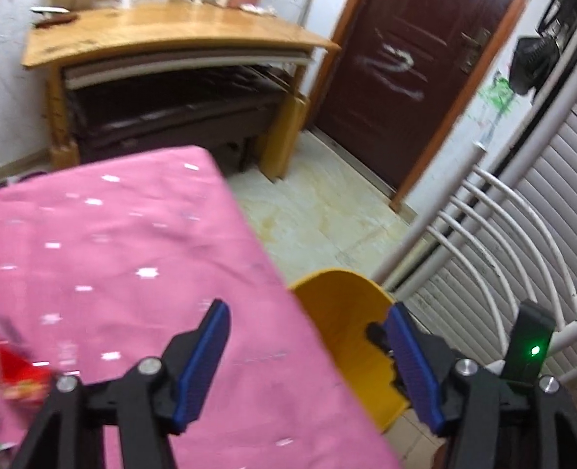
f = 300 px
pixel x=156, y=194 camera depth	275 millimeters
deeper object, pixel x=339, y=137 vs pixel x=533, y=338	pixel x=339, y=137
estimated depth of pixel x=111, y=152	805 millimeters
